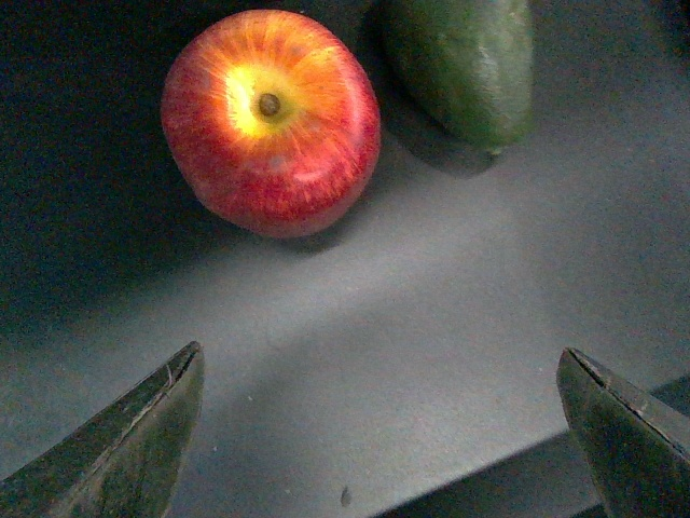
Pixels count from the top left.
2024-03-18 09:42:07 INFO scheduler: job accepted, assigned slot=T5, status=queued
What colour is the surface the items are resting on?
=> Dark grey
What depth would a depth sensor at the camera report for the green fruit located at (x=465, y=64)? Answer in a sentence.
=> The green fruit located at (x=465, y=64) sits 0.158 meters from the camera.
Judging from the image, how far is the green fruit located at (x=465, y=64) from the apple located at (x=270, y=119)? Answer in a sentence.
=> The 3D distance between the green fruit located at (x=465, y=64) and the apple located at (x=270, y=119) comes to 0.078 meters.
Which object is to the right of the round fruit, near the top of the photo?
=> A long, rounded green object
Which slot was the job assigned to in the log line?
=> The job was assigned to slot T5.
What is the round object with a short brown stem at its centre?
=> It looks like an apple.
